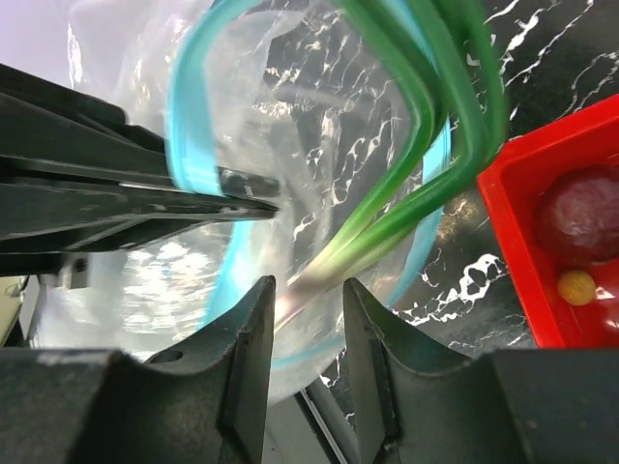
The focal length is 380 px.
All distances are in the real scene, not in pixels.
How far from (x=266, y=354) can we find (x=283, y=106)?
0.374 meters

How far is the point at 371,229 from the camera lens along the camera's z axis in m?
0.126

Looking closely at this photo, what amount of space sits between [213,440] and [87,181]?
0.084 m

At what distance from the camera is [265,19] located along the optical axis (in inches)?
17.81

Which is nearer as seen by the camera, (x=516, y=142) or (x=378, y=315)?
(x=378, y=315)

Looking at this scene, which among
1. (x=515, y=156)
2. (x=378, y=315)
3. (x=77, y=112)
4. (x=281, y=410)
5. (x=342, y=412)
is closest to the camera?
(x=378, y=315)

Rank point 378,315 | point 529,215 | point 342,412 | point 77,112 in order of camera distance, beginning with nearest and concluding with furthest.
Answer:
point 378,315 → point 77,112 → point 529,215 → point 342,412

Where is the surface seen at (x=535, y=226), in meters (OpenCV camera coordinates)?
(0.143, -0.006, 0.242)

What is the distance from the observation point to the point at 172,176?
0.375 ft

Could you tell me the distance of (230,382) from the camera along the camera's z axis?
70mm

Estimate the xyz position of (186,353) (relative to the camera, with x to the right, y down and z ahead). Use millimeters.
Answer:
(-25, 23, 75)

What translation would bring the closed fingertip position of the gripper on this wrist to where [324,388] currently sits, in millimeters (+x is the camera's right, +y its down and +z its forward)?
(13, 132, 227)

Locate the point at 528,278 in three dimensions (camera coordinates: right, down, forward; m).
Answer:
(0.122, 0.024, 0.213)

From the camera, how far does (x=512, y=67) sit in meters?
0.304

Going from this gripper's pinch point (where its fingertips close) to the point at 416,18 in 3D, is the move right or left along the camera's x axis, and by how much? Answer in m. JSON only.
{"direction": "right", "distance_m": 0.031}

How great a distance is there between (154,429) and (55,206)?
0.283 feet

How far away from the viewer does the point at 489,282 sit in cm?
29.7

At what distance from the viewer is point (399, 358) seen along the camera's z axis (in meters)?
0.071

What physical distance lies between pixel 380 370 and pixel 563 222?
0.689 feet

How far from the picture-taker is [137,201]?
0.363ft

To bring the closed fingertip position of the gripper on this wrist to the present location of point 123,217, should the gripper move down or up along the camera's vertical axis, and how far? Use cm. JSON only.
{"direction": "up", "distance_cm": 2.5}

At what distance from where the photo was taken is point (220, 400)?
61 mm

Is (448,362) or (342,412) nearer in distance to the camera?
(448,362)

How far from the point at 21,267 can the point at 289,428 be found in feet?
1.071

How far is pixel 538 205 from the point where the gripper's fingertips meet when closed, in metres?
0.179

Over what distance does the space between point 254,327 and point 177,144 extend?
0.058 m

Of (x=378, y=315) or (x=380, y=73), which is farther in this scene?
(x=380, y=73)
